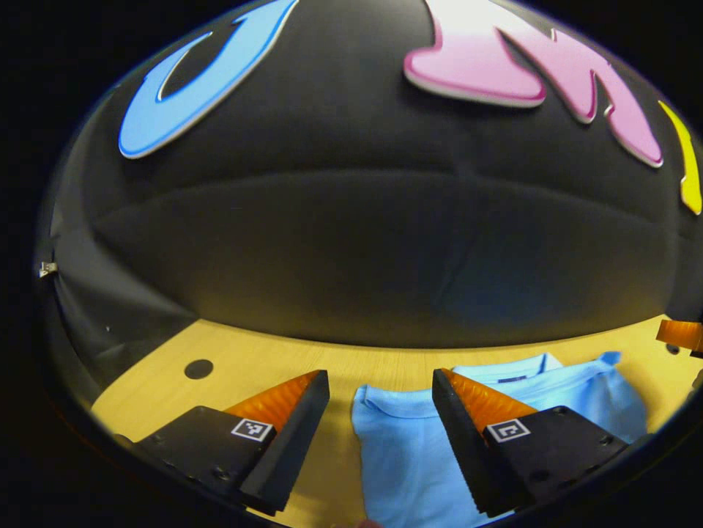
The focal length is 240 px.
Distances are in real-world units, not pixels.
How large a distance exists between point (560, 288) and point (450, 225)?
0.169m

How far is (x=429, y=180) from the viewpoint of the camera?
15.4 centimetres

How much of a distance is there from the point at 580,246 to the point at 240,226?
344 mm

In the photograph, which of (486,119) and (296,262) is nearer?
(486,119)

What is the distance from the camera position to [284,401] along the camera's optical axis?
96 millimetres

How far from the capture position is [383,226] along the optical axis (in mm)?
187

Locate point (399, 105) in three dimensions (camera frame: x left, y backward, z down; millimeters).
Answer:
(-27, -119, -118)

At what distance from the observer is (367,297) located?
0.245 metres

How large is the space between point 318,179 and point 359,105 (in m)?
0.071

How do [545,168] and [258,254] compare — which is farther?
[258,254]

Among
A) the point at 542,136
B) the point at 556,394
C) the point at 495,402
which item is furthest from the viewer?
the point at 556,394

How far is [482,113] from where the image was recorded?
10.8cm

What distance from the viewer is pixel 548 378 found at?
0.626ft

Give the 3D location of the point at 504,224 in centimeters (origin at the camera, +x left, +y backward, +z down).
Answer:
(-12.4, -16.1, -3.9)

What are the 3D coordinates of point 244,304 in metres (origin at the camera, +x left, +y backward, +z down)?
(0.152, -0.303, 0.063)

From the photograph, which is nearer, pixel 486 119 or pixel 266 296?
pixel 486 119

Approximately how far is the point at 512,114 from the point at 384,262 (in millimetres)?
179

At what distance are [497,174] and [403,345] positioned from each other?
0.265 metres

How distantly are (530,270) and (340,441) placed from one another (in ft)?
0.981

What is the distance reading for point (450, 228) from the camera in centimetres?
17.5

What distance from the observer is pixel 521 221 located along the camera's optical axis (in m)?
0.156

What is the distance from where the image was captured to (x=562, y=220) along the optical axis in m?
0.142

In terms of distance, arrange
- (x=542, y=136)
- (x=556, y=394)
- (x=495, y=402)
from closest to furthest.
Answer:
(x=495, y=402) < (x=542, y=136) < (x=556, y=394)
